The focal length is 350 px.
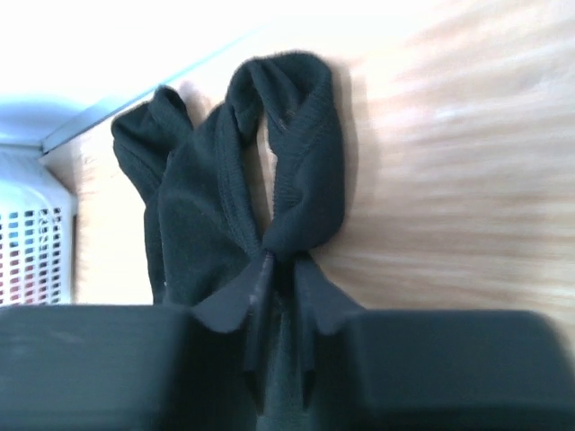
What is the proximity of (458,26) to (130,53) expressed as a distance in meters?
0.232

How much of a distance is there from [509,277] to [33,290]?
0.461 metres

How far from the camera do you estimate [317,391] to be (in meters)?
0.065

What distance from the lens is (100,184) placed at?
0.339m

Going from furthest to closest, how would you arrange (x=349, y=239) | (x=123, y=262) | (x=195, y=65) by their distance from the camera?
(x=123, y=262) > (x=195, y=65) > (x=349, y=239)

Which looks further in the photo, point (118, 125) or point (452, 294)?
point (118, 125)

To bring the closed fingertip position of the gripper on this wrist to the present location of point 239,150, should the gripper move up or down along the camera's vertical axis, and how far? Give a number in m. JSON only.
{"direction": "up", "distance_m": 0.048}

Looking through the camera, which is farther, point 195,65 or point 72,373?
point 195,65

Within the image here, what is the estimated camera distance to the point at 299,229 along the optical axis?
0.428 feet

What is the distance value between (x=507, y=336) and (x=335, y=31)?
131mm

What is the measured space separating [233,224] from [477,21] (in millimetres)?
117

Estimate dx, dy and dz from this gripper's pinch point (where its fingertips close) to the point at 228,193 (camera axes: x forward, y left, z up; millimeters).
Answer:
(15, 25, 28)

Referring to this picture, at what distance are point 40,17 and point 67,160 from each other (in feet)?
0.799

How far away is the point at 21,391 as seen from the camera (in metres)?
0.030

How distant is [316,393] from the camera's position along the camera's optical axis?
0.212ft

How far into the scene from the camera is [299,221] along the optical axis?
13.0 cm

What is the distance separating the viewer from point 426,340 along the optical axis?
0.108 ft

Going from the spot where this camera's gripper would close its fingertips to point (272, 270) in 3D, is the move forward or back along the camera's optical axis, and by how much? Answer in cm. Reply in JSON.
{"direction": "back", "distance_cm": 2.3}

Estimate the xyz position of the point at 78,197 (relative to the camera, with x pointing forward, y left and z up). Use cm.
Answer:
(39.5, 23.8, 1.9)

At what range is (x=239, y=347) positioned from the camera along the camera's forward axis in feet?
0.182

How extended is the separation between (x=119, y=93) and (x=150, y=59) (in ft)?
0.215

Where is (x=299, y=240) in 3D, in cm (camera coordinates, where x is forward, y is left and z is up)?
(13.1, -0.4, -0.9)

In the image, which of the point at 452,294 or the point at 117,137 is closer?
the point at 452,294

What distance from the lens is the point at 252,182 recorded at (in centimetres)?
17.2

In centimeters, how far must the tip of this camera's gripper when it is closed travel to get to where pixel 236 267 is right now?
2.9

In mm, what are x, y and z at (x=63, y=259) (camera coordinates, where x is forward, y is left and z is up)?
(407, 263, -51)

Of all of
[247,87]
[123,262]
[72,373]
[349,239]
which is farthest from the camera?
[123,262]
